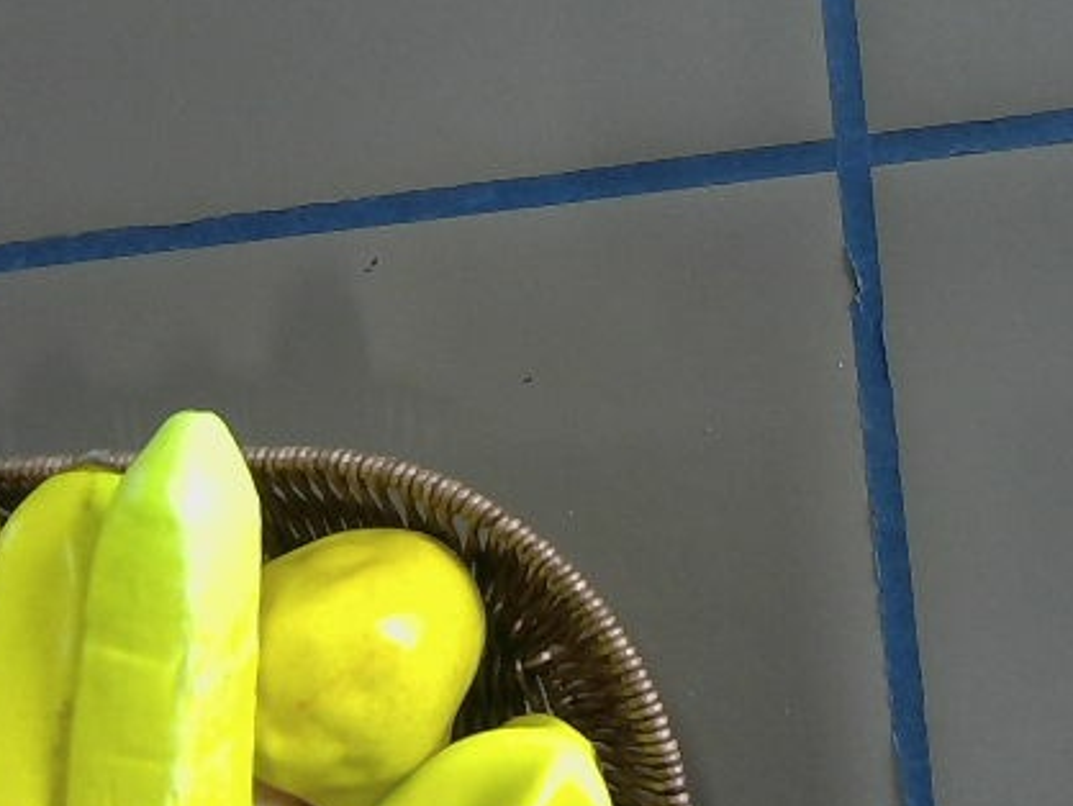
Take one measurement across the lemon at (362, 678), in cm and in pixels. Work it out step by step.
Actual size ≈ 5.4 cm
Opposite edges: (260, 675), (467, 683)
Apparent size = √((467 - 260)² + (683 - 675)²) = 207 px
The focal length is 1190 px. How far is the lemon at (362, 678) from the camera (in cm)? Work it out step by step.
Depth = focal length · actual size / apparent size = 1190 · 5.4 / 207 = 31.0 cm
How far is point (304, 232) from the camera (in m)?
0.394
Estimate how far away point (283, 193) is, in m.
0.396
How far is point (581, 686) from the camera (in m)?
0.350
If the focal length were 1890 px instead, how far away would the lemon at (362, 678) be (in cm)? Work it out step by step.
Depth = focal length · actual size / apparent size = 1890 · 5.4 / 207 = 49.3 cm
